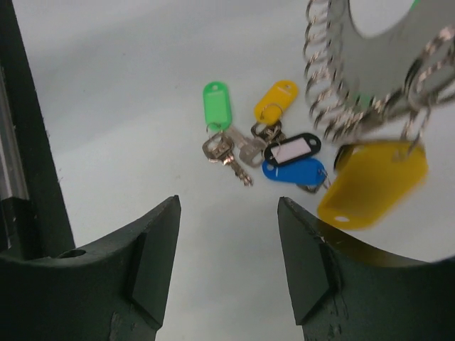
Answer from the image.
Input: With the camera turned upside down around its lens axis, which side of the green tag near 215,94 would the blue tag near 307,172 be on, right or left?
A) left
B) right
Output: A) left
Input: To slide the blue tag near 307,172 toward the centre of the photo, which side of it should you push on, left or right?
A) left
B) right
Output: B) right
